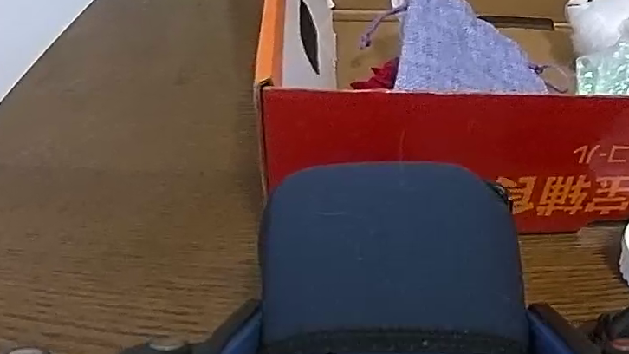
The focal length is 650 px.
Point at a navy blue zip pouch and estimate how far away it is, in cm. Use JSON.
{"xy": [390, 259], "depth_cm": 14.2}
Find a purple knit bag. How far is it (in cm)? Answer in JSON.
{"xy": [450, 53], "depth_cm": 32.0}
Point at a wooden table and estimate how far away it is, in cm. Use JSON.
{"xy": [77, 200], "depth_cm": 26.9}
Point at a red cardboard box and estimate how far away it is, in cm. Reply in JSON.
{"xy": [580, 140], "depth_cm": 23.9}
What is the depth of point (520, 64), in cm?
36.7
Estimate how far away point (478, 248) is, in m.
0.147
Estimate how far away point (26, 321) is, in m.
0.210
